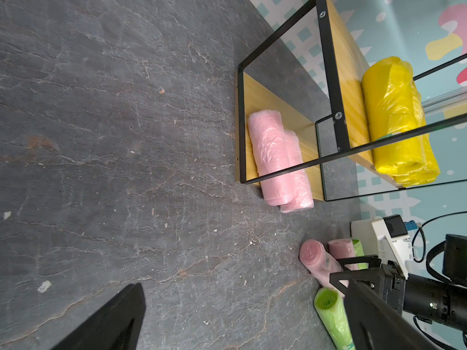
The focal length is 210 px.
**How far must the end effector move forward until its tips are level with the pale pink roll at (301,201)? I need it in centimeters. Round it.**
24 centimetres

**Which way should I jog the tool to line it up with the pale pink roll at (301,201), left or right?**
right

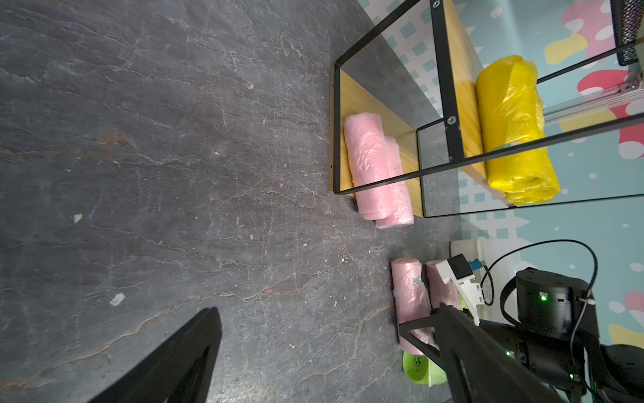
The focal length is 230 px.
**How far must the end effector move forward until its tips are level with the pale pink roll at (363,125)? I need it in centimeters. Round it.**
27 centimetres

**Which way should I jog the tool to line it up with the pale pink roll at (363,125), left or right?**
right

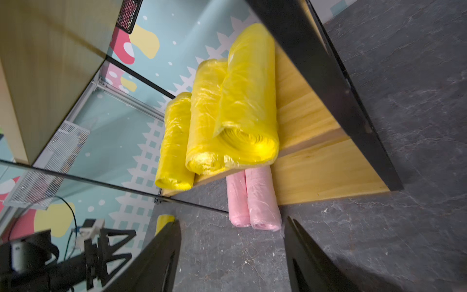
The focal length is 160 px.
**How far must the end effector move forward until its tips are level with the pink roll at (265,214)? I need it in centimeters. Round it.**
12 centimetres

**Which way should I jog the tool to line it up with the yellow trash-bag roll at (174,177), left or right?**
left

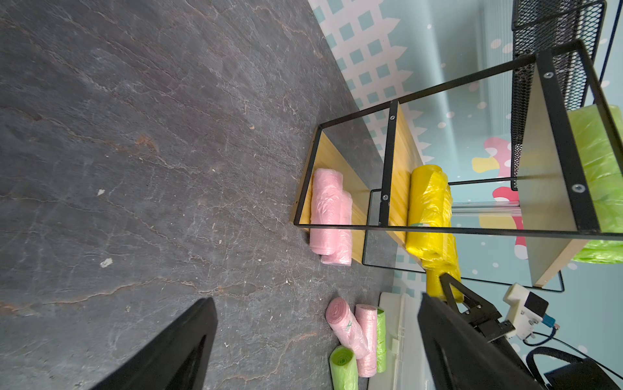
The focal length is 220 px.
**How far must the end effector move forward until its tips are level with the pale pink roll at (340,318)? I need it in centimeters. Round it.**
21 centimetres

**Which way should I jog the tool to line it up with the pale pink roll at (340,318), left or right?**
right

